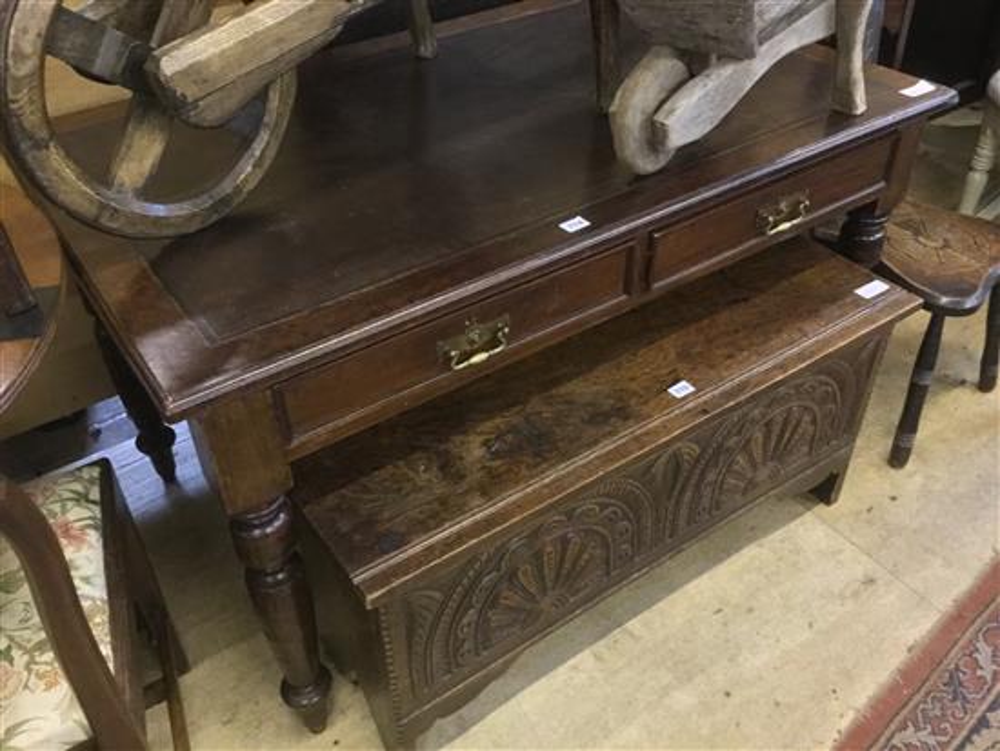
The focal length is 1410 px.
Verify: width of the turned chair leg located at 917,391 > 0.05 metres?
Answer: no
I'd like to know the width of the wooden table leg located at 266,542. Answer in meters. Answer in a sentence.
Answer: From the image, the width of the wooden table leg located at 266,542 is estimated at 0.09 metres.
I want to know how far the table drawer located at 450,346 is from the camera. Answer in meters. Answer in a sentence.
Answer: Relative to the camera, the table drawer located at 450,346 sits at a depth of 2.06 metres.
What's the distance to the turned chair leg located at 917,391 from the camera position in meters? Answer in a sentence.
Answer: The turned chair leg located at 917,391 has a depth from the camera of 2.83 metres.
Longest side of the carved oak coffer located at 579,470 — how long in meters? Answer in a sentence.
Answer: The length of the carved oak coffer located at 579,470 is about 1.09 metres.
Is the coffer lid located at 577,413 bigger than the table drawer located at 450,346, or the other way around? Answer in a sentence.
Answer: Physically, out of the table drawer located at 450,346 and the coffer lid located at 577,413, the larger is the coffer lid.
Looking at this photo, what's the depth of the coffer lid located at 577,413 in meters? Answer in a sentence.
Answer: The coffer lid located at 577,413 sits 2.28 metres from the camera.
